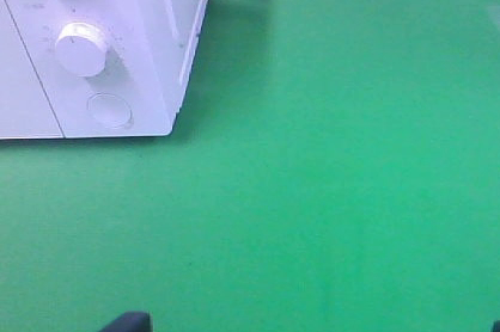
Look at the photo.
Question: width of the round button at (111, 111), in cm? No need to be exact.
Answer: 3cm

